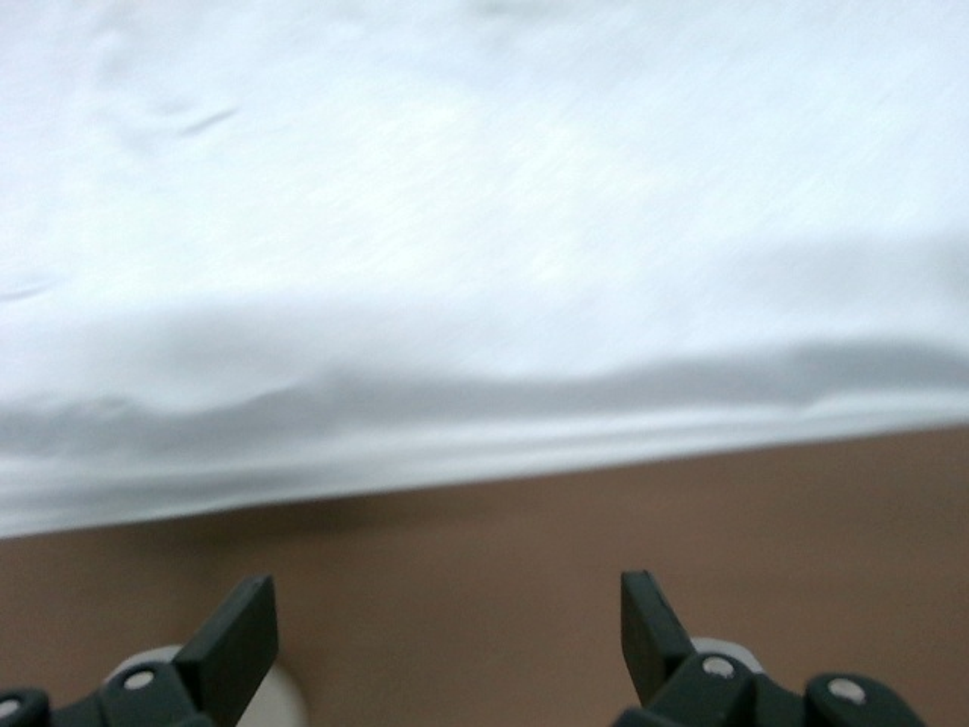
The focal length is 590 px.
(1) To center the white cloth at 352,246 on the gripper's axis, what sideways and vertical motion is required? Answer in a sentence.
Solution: The in-plane displacement from the gripper axis to the white cloth at 352,246 amounts to 5.1cm left and 10.2cm up.
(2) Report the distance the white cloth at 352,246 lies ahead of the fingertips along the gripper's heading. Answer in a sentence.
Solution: The fingertips would come level with the white cloth at 352,246 after a forward move of 12.2cm.
